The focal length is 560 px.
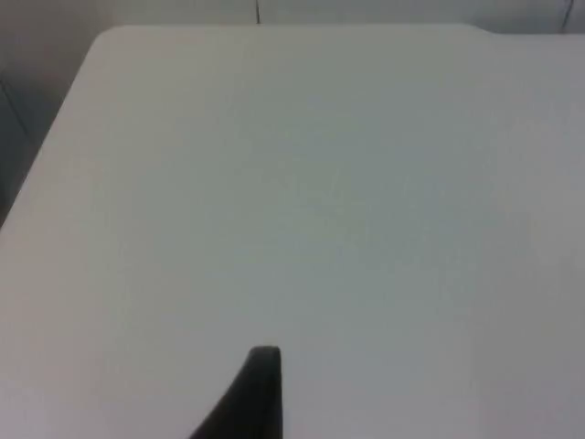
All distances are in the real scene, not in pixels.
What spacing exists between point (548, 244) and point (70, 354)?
1.333 ft

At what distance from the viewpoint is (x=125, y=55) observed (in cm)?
69.8

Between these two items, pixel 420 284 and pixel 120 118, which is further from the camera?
pixel 120 118

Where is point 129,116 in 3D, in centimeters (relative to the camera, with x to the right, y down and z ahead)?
(-18.3, -12.4, 62.0)

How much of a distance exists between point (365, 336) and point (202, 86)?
0.367 m

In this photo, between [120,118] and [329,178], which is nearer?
[329,178]

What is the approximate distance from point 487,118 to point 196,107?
317mm

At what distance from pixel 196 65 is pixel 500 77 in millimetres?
358

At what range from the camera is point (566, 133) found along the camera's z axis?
1.922 feet

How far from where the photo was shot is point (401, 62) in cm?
67.5

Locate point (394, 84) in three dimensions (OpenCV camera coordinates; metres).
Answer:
(0.113, -0.167, 0.648)

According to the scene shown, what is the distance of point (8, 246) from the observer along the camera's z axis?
50.3 cm

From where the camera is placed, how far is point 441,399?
15.99 inches

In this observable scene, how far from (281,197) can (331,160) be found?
7.1 cm

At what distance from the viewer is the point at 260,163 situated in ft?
1.864

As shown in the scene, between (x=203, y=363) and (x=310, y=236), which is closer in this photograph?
(x=203, y=363)

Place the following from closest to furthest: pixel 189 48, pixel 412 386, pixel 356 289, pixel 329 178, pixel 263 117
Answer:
pixel 412 386
pixel 356 289
pixel 329 178
pixel 263 117
pixel 189 48

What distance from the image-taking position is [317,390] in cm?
41.2

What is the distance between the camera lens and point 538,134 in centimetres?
58.6

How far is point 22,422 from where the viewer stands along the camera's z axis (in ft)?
1.312

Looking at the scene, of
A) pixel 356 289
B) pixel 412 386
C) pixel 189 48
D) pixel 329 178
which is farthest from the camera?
pixel 189 48

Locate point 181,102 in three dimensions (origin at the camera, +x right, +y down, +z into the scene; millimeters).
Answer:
(-129, -143, 634)

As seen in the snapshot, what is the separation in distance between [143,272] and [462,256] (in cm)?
27.6
